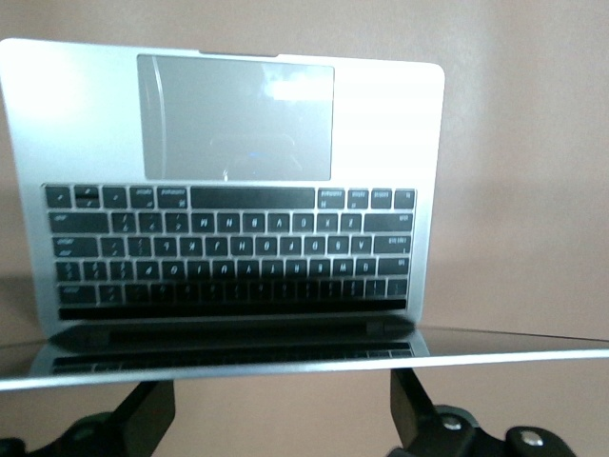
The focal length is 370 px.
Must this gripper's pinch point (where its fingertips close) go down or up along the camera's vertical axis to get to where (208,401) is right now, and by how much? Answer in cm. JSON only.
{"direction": "down", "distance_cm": 8.3}

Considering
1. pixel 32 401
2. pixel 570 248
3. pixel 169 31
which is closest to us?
pixel 169 31

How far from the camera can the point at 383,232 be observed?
29.6 cm

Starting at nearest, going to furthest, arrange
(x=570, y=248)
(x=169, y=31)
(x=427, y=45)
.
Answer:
(x=169, y=31), (x=427, y=45), (x=570, y=248)

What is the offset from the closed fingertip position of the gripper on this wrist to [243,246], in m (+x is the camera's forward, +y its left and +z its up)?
(0.118, 0.039, 0.052)

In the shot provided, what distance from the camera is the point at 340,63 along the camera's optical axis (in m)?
0.263

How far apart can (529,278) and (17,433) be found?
45.4 cm

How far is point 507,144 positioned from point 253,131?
0.205 m

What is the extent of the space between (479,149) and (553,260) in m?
0.127

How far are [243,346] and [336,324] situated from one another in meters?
0.078

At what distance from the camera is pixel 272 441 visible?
1.090ft

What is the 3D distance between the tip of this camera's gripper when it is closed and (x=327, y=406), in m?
0.194

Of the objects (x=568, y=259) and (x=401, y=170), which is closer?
(x=401, y=170)

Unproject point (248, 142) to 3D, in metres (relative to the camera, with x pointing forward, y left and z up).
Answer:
(0.265, 0.042, 0.065)

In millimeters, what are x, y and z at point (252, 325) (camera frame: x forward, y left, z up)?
(299, 44, -75)

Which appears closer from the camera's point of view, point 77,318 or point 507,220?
point 77,318

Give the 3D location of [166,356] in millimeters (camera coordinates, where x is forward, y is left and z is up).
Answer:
(274, 105, -93)

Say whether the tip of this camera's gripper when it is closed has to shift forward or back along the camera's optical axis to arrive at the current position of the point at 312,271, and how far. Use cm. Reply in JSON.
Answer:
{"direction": "forward", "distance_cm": 13.0}

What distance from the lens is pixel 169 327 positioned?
0.948 ft

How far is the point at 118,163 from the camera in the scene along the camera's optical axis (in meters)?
0.257

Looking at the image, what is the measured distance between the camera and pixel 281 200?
0.911 ft

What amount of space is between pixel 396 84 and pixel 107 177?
0.219m

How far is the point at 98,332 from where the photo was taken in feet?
0.926

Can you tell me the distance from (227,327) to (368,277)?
12.1cm

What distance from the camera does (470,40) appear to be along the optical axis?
27.7 cm

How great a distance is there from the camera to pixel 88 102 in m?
0.246
